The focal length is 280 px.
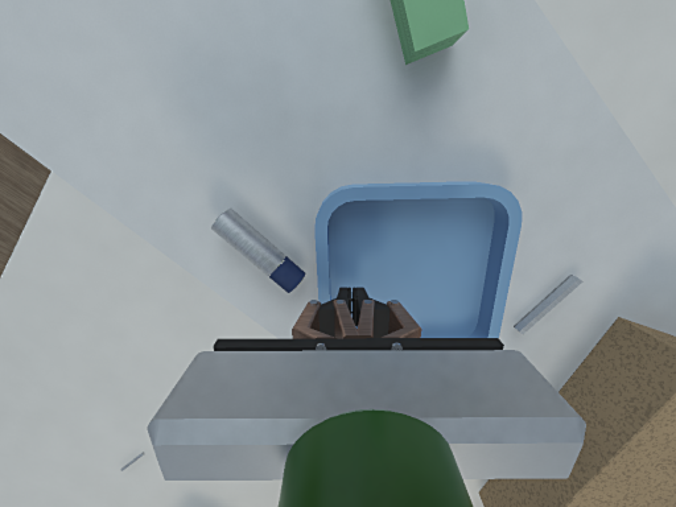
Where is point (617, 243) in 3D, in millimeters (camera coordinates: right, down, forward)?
(191, -7, 188)

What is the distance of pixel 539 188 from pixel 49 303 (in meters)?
0.358

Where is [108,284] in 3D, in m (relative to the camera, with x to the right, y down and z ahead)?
(-0.169, 0.023, 0.203)

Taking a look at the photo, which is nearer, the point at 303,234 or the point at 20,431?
the point at 303,234

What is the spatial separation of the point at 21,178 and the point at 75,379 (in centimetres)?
94.1

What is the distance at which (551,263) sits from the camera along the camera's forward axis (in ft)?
0.635

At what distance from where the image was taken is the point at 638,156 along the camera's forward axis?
0.557 ft

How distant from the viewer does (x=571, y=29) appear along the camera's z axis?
0.149 meters

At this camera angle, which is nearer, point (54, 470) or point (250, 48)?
point (250, 48)

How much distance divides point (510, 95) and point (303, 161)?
127 millimetres

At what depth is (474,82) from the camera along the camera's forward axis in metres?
0.158

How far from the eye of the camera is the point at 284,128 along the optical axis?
167 millimetres

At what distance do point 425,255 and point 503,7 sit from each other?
14.2cm

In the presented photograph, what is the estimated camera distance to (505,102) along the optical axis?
161 millimetres

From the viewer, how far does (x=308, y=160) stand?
0.566 ft

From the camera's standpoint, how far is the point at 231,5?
0.147 meters

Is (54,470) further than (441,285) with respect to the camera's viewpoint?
Yes
